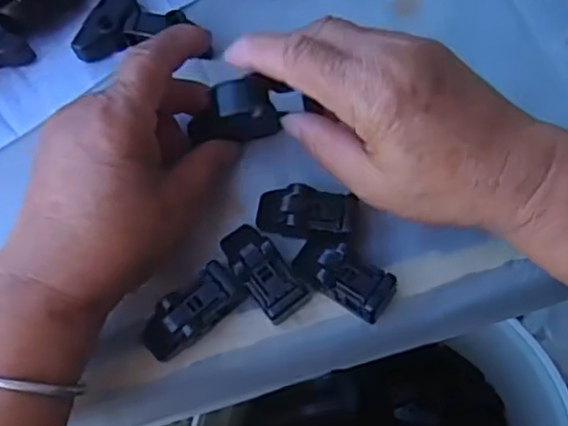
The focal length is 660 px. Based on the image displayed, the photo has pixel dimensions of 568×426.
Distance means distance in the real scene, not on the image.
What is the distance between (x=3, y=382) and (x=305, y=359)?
144 millimetres

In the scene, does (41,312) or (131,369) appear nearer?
(41,312)

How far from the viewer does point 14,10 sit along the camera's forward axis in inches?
14.89

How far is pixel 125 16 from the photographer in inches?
14.57

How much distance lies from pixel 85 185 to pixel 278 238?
96 mm

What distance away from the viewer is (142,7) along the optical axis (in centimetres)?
38.2

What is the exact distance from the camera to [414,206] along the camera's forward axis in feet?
0.908

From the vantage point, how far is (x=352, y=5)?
37.3cm

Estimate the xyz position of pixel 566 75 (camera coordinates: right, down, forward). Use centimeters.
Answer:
(15.6, -7.6, 35.1)

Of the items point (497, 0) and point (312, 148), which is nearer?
point (312, 148)

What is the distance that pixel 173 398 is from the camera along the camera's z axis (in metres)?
0.332

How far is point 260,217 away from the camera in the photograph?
334 mm

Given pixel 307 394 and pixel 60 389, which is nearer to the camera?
pixel 60 389

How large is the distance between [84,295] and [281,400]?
40.7 cm

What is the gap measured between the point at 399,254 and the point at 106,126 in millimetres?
148

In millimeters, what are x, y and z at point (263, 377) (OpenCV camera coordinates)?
(-10, 85, 344)

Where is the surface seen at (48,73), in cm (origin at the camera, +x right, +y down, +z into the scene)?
(-12.9, -7.7, 38.0)

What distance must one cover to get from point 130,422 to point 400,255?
0.500 feet

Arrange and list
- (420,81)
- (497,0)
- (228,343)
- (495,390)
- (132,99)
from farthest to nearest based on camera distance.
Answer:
(495,390), (497,0), (228,343), (132,99), (420,81)

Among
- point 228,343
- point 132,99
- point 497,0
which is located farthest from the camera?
point 497,0

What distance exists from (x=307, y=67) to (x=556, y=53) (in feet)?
0.563

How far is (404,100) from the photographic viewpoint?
256 millimetres

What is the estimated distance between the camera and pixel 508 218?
10.42 inches
